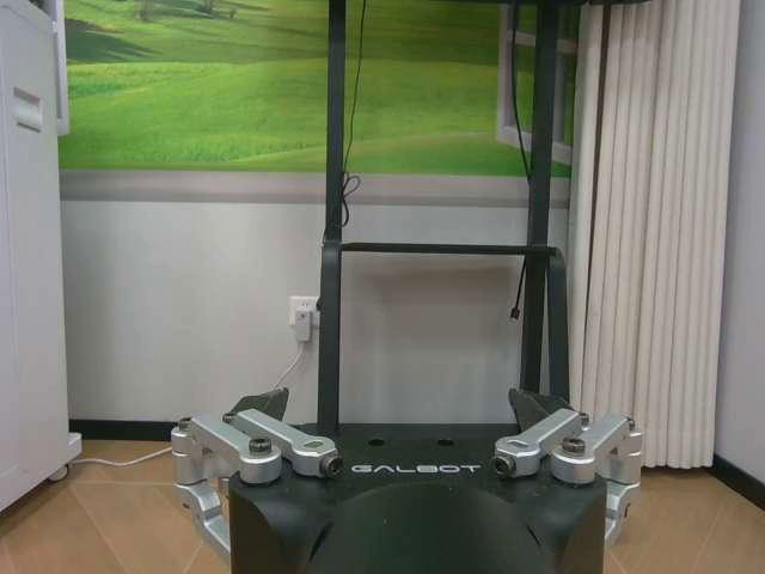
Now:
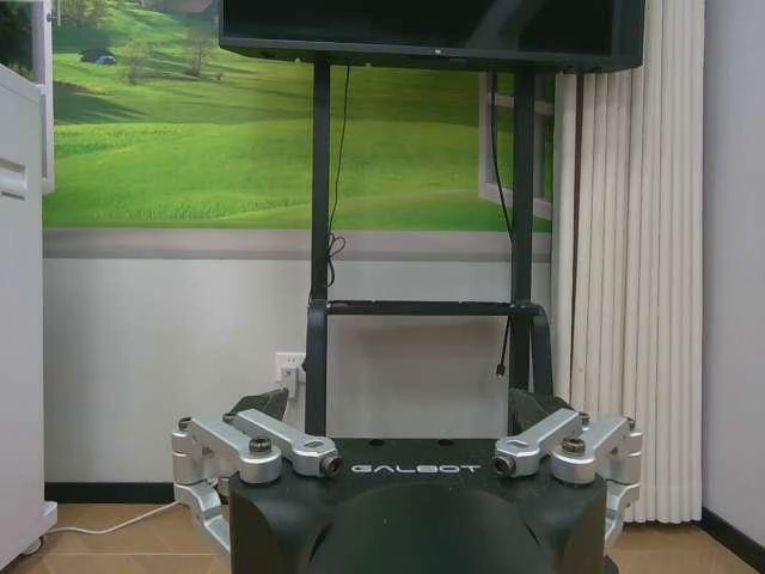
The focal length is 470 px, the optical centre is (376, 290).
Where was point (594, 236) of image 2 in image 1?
[615, 178]
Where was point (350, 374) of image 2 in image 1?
[364, 319]
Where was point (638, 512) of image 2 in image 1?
[649, 457]
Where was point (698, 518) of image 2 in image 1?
[709, 464]
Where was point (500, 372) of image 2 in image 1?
[514, 316]
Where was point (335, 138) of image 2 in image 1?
[350, 78]
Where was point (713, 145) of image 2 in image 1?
[746, 82]
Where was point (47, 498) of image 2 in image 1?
[71, 430]
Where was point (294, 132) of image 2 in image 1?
[308, 71]
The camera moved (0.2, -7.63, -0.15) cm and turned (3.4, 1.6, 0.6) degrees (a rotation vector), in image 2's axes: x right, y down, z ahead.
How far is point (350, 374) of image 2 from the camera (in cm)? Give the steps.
Match in image 1: (364, 319)
Lens distortion: small
With the camera's turn undone = (364, 319) rotated by (-3.4, -1.6, -0.6) degrees = (351, 347)
Disparity in y = 347 − 374 = -27 px
Pixels from centre = 347 − 290 = 57 px
Depth = (focal length × move down − pixels from centre × move ahead) ÷ disparity = (470 × (-7.63) − 57 × (-0.15)) ÷ (-27) = (-3586.1 − (-8.55)) ÷ (-27) = -3577.55 ÷ (-27) = 132.5 cm
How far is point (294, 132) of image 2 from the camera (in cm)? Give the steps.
Match in image 1: (308, 71)
Lens distortion: small
With the camera's turn undone = (308, 71) rotated by (-3.4, -1.6, -0.6) degrees = (294, 104)
Disparity in y = 104 − 132 = -28 px
Pixels from centre = 104 − 290 = -186 px
Depth = (focal length × move down − pixels from centre × move ahead) ÷ disparity = (470 × (-7.63) − (-186) × (-0.15)) ÷ (-28) = (-3586.1 − 27.9) ÷ (-28) = -3614 ÷ (-28) = 129.1 cm
